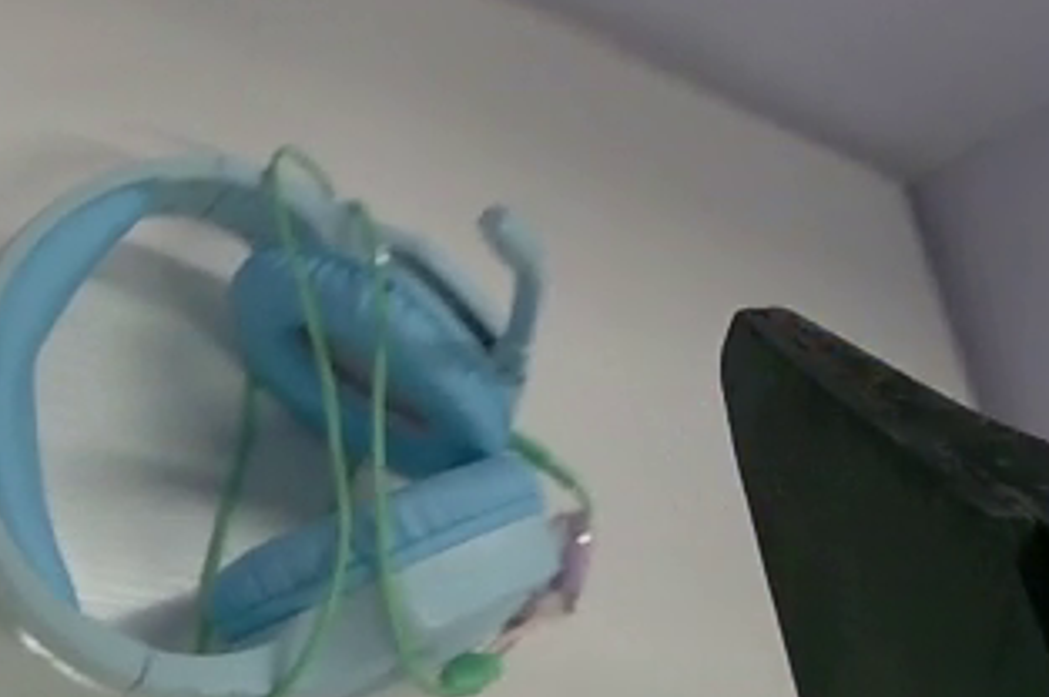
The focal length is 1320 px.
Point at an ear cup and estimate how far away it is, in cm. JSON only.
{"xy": [276, 581], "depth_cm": 39.1}
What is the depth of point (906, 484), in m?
0.10
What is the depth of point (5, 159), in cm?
48.4
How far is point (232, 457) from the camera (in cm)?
47.9
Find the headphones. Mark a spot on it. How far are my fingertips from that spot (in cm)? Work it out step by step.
Where the fingertips would meet: at (333, 332), depth: about 14.9 cm
Headphones: at (430, 564), depth: about 39.3 cm
Forward = object depth - fingertip depth = 39.3 - 14.9 = 24.4 cm
Right of the fingertips: about 2.0 cm
Down from the fingertips: about 9.6 cm
Distance = sqrt(forward^2 + right^2 + down^2) = sqrt(24.4^2 + 2.0^2 + 9.6^2) = 26.3 cm
